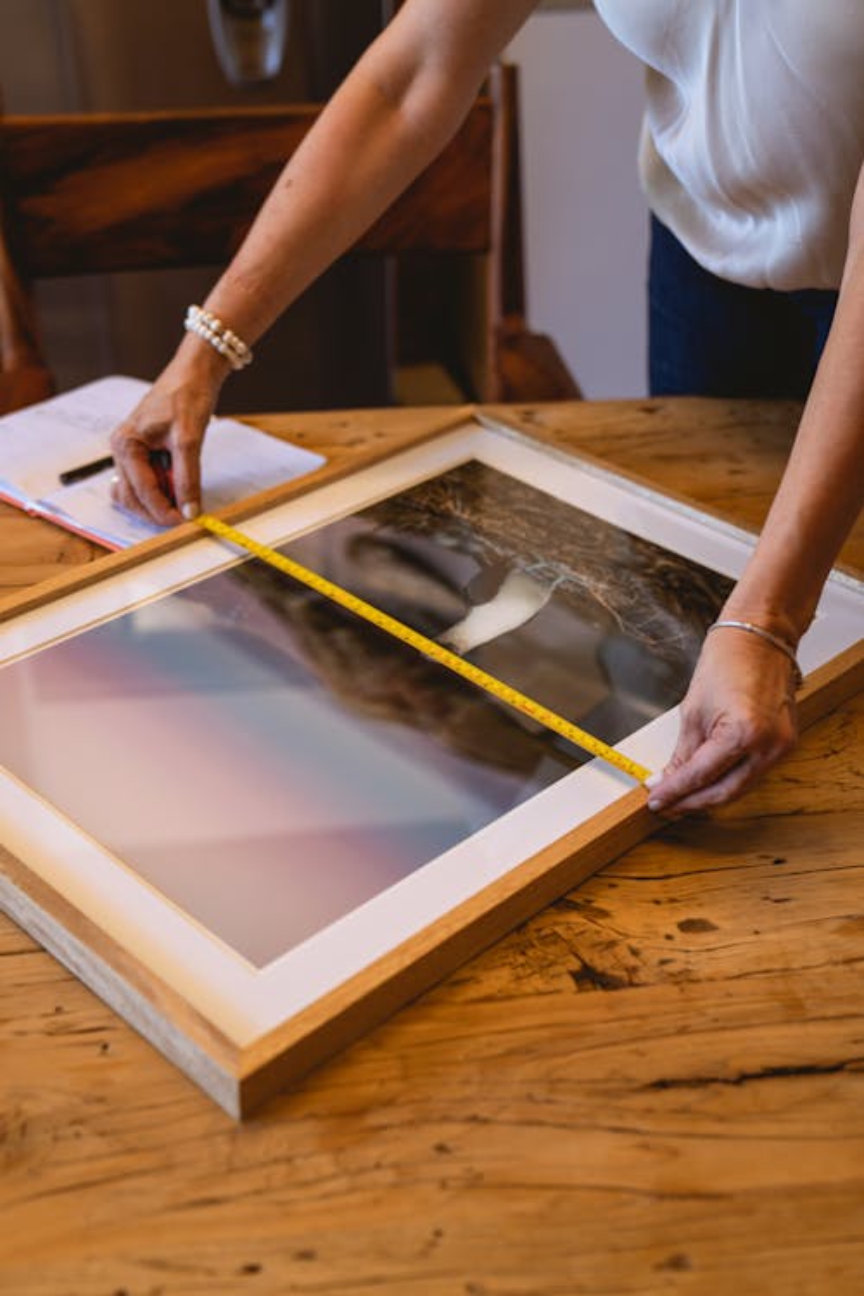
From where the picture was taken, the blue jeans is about 2.38 m away.
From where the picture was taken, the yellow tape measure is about 1.84 m away.
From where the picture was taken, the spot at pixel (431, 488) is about 2.08 m away.
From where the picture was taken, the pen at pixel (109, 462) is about 2.20 m away.
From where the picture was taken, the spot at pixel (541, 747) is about 1.73 m away.
